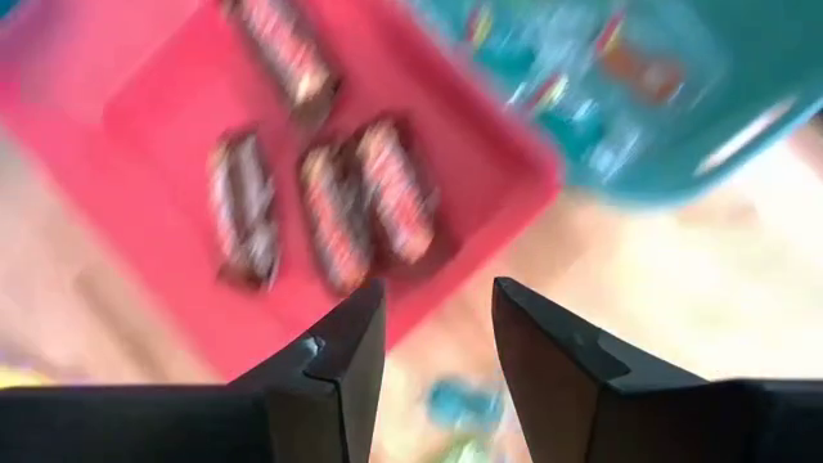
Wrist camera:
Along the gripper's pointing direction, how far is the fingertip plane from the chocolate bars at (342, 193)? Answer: In the pointing direction, the distance still to close between the jaws and the chocolate bars at (342, 193) is 13.3 centimeters.
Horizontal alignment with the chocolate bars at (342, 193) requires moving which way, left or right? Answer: Horizontally, the chocolate bars at (342, 193) is offset from the gripper to the left.
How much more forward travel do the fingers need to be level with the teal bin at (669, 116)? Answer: Along where the gripper points, the separation between its tips and the teal bin at (669, 116) is 14.5 centimeters.
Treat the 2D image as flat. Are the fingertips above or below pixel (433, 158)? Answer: The fingertips appear below pixel (433, 158) in the 2D image.
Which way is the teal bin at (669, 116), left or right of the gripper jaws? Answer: Relative to my fingers, the teal bin at (669, 116) is on my right.
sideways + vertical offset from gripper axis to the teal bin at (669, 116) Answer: The alignment correction needed for the teal bin at (669, 116) in the gripper's own frame is 13.5 centimeters to the right and 3.4 centimeters up.
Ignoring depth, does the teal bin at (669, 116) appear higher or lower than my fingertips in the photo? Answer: The teal bin at (669, 116) is higher in the photo.
